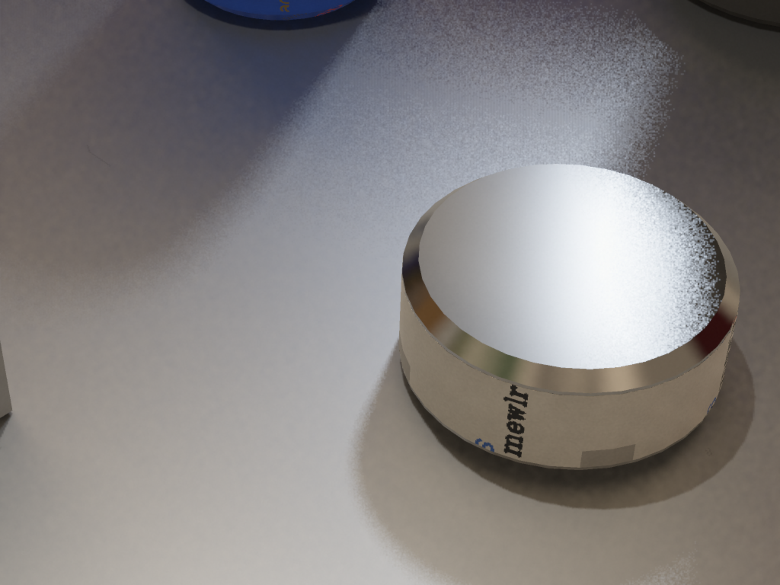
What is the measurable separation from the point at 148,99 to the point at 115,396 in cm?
12.7

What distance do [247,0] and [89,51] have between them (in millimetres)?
53

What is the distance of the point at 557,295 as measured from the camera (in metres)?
0.430

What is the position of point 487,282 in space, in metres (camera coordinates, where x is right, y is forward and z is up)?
(0.024, 0.432, 0.002)

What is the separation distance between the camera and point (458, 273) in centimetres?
43.4

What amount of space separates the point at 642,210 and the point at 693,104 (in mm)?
105

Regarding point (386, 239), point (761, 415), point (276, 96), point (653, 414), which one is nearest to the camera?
point (653, 414)

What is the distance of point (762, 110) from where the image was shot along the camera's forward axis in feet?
1.792

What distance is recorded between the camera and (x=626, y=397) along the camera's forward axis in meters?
0.414

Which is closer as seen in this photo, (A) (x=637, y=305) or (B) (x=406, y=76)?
(A) (x=637, y=305)

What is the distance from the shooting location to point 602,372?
0.411 metres

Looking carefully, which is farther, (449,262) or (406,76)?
(406,76)

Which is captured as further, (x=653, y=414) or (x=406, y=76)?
(x=406, y=76)

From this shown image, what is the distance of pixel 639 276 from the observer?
0.435 m

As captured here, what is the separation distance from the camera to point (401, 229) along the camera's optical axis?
500 mm

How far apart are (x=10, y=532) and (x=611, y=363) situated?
0.148m

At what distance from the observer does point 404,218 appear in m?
0.503

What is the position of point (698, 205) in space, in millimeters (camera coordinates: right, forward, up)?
(90, 511, 25)

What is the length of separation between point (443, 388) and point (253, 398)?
2.05 inches

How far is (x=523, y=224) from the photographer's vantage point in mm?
449

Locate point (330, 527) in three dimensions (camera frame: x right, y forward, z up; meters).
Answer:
(-0.014, 0.419, -0.056)

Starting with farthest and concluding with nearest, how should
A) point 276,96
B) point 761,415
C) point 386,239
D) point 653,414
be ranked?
point 276,96, point 386,239, point 761,415, point 653,414
